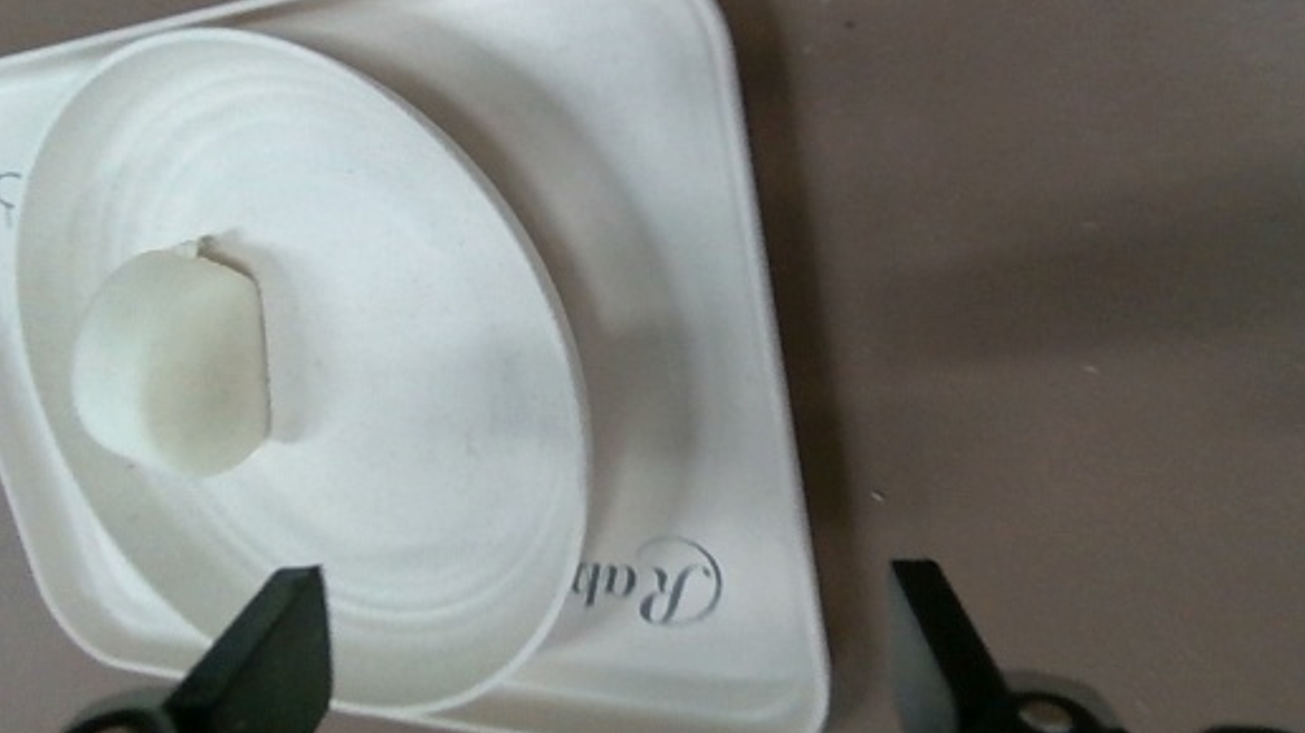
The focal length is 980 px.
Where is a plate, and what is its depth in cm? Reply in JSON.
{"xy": [418, 468], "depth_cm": 29.0}
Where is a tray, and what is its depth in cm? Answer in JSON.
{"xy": [562, 46], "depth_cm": 23.4}
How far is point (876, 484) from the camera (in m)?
0.237
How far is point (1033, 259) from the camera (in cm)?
20.9
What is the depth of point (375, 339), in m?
0.283
